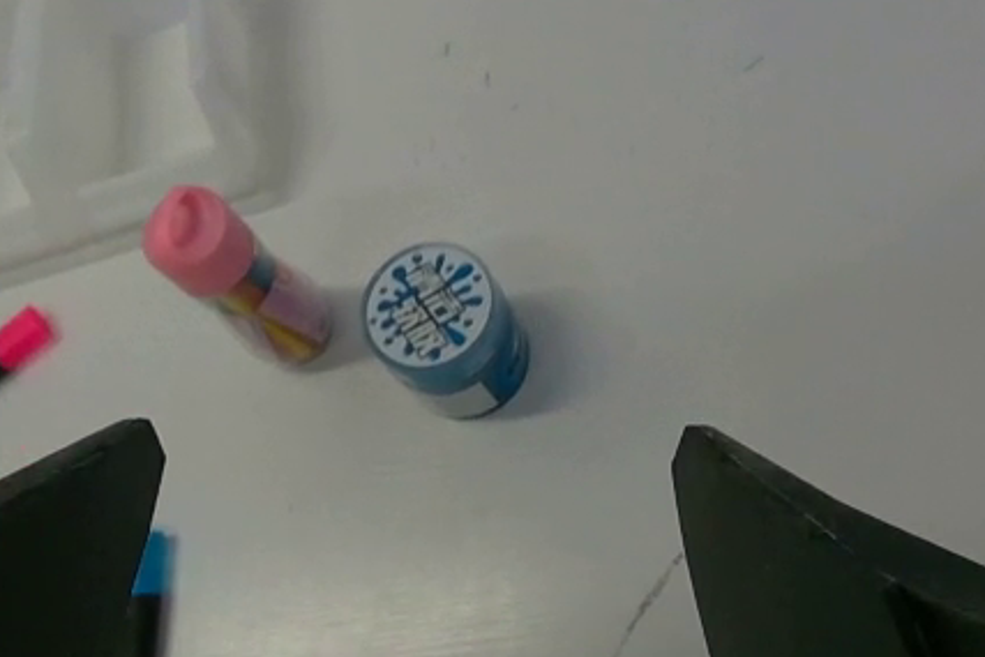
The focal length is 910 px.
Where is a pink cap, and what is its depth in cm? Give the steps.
Position in the image: (199, 240)
Opposite edges: (159, 202), (237, 281)
Apparent span = √((237 − 159)² + (281 − 202)²) = 111 px
True span ≈ 4.7 cm
Distance = focal length × true span / apparent span = 910 × 4.7 / 111 = 38.5 cm
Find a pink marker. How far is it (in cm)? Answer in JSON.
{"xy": [24, 335], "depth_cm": 53.7}
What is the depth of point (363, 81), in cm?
55.1
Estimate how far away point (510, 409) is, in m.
0.44
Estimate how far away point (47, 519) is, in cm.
11.1
